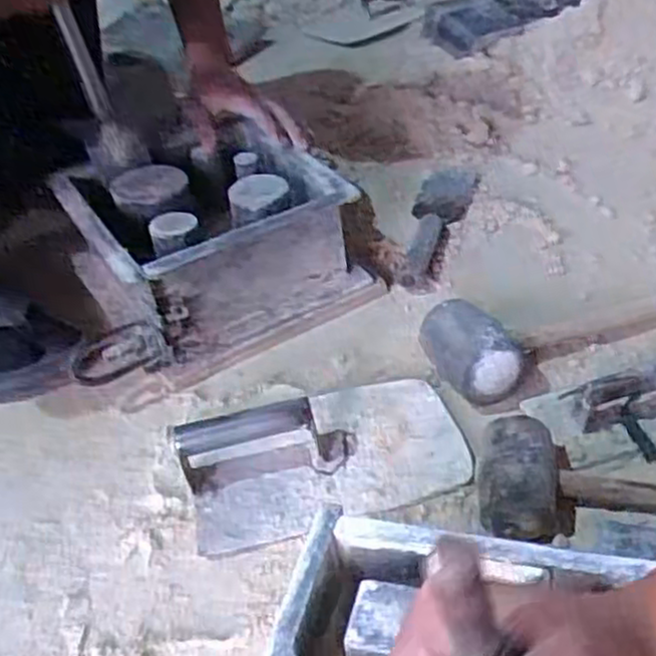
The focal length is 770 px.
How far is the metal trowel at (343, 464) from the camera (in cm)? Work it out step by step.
Edges: (192, 493), (459, 426)
Actual span ~ 22.3 cm
Span in the image = sqrt((459 - 192)**2 + (493 - 426)**2) = 275 px
Distance = focal length * actual span / span in the image = 770 * 22.3 / 275 = 62.4 cm
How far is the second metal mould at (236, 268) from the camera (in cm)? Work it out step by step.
Edges: (71, 369), (379, 278)
Actual span ~ 31.6 cm
Span in the image = sqrt((379 - 71)**2 + (369 - 278)**2) = 321 px
Distance = focal length * actual span / span in the image = 770 * 31.6 / 321 = 75.8 cm
